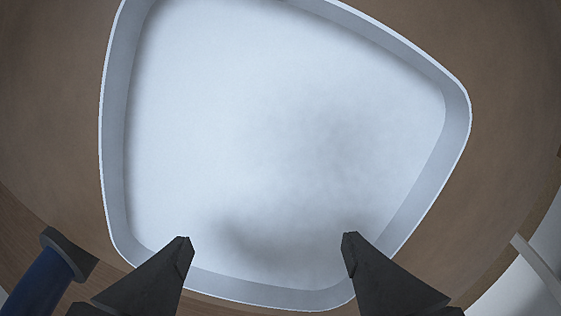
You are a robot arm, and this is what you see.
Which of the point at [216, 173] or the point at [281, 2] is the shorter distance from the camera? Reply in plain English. The point at [281, 2] is the nearer one.
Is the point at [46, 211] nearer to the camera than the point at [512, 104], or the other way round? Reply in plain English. the point at [512, 104]
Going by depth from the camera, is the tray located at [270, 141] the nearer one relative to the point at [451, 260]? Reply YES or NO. YES
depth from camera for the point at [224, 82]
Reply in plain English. It's about 10.0 cm away.
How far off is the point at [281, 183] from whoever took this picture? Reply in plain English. The depth is 12.3 cm.
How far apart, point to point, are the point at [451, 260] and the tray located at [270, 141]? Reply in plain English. Roughly 26.1 cm.
